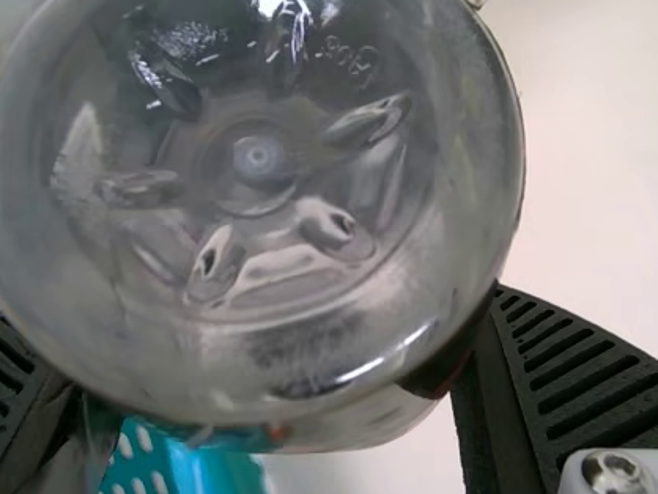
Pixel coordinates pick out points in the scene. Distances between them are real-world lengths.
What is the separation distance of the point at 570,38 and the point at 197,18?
248mm

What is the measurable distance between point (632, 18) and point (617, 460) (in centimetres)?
28.1

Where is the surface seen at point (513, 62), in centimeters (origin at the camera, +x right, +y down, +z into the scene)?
(9.0, -9.0, 29.8)

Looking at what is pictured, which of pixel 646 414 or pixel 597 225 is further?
pixel 597 225

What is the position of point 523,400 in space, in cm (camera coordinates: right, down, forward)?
(2.7, 2.1, 8.5)

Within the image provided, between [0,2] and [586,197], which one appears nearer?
[586,197]

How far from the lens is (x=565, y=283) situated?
29.4 centimetres

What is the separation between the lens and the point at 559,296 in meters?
0.294

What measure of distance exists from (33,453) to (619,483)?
7.0 centimetres

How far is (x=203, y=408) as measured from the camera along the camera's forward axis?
0.080 m

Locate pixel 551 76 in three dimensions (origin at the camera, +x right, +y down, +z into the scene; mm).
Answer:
(108, -83, 295)

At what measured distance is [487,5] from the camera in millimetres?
300

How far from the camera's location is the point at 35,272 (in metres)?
0.085

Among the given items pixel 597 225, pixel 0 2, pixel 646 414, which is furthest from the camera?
pixel 0 2

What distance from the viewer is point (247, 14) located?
97 mm

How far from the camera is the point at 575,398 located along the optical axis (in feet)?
0.278

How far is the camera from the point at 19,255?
0.279 ft

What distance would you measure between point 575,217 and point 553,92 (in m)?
0.062

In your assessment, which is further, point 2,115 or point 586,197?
point 586,197

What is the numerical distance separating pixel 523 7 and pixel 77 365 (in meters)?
0.284

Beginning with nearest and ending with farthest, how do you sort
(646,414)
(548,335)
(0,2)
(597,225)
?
(646,414), (548,335), (597,225), (0,2)

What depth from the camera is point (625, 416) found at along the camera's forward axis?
79 mm

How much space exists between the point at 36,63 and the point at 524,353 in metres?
0.086
